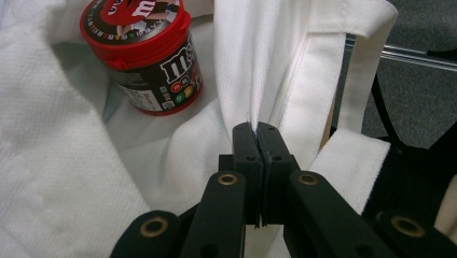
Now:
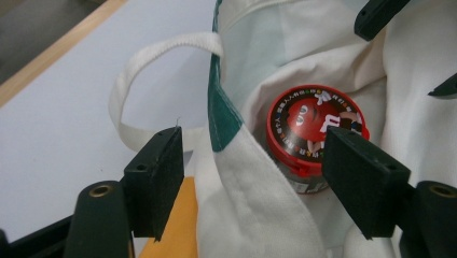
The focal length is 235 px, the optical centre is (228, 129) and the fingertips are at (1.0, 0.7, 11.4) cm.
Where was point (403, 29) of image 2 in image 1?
out of view
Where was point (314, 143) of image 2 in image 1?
[123, 27]
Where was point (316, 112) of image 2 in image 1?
[130, 1]
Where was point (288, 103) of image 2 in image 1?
[103, 0]
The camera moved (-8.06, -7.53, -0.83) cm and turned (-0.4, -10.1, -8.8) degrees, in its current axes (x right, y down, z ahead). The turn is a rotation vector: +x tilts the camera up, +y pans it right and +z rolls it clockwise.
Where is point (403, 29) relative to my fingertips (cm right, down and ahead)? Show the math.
Match in image 1: out of view, so can't triangulate
Depth by eye ≈ 17.8 cm
Right of the camera ≈ 13.4 cm
Down from the camera ≈ -7.7 cm
Offset = (right, down, depth) − fingertips = (13.4, -7.7, 17.8) − (1.0, 0.7, 11.4) = (12.4, -8.4, 6.4) cm
Between the fingers? no
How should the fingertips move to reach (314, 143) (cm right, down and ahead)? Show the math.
Match in image 1: (123, 27)
Lens distortion: small
Without the rotation = (123, 27) rotated by (0.4, 10.1, 8.8) degrees = (185, 20)
Shift in x = 185 − 314 = -129 px
Pixels from centre = 185 − 228 = -43 px
Depth = (focal length × move right − pixels from centre × move ahead) ÷ shift = (235 × (-8.06) − (-43) × (-0.83)) ÷ (-129) = (-1894.1 − 35.69) ÷ (-129) = -1929.79 ÷ (-129) = 15.0 cm
Right of the camera = (x − centre x) × depth ÷ focal length = (314 − 228) × 15.0 ÷ 235 = 5.5 cm
Down from the camera = (y − centre y) × depth ÷ focal length = (143 − 129) × 15.0 ÷ 235 = 0.9 cm
Offset = (right, down, depth) − fingertips = (5.5, 0.9, 15.0) − (1.0, 0.7, 11.4) = (4.5, 0.2, 3.6) cm
Between the fingers? no
